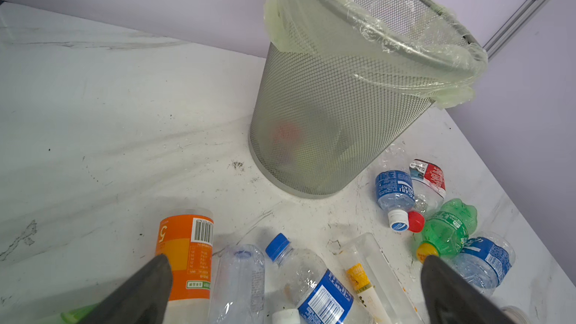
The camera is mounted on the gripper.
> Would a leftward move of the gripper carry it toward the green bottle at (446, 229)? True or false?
false
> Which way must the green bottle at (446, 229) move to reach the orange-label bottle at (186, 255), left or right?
left
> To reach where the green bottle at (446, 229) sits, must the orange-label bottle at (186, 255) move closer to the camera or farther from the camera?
farther
